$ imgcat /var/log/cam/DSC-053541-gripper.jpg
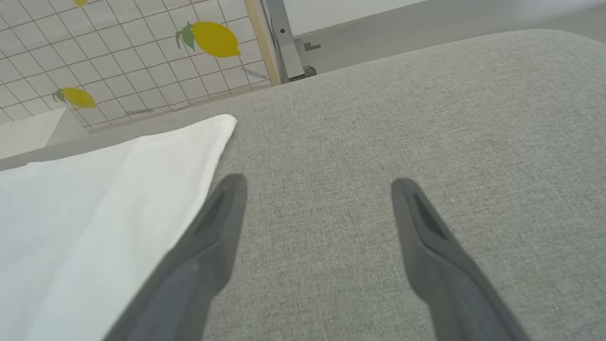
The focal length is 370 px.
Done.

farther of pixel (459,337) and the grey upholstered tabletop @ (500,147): The grey upholstered tabletop @ (500,147).
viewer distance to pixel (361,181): 20.6 cm.
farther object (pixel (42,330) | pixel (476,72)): Pixel (476,72).
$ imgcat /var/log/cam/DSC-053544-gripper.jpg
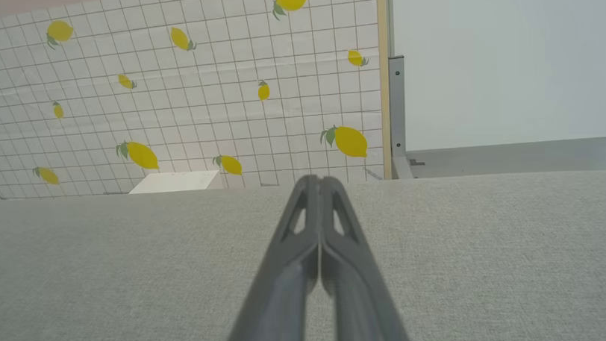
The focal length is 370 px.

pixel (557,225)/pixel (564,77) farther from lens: Pixel (564,77).
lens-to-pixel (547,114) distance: 95.2 cm.
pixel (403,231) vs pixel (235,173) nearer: Pixel (403,231).
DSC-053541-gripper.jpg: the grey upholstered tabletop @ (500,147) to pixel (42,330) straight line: 25.8 cm.
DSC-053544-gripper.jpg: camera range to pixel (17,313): 30.4 cm.
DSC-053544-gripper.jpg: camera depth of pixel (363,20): 74.9 cm.
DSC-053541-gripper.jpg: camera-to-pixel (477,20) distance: 89.9 cm.
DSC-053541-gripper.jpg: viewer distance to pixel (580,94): 23.0 cm.
